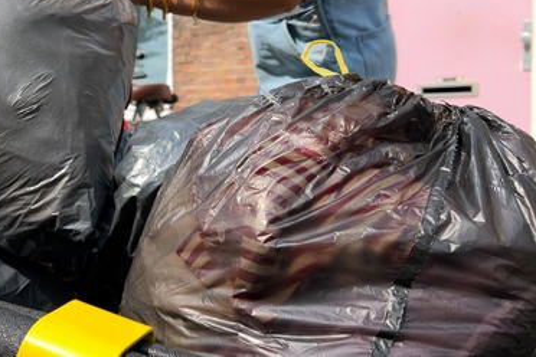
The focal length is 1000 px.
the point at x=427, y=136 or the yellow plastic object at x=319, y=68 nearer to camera point at x=427, y=136
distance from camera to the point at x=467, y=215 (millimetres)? 979
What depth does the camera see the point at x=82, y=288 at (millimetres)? 1286
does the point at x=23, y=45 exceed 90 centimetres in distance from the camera yes
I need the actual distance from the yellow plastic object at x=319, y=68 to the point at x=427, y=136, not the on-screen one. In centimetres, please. 25.2
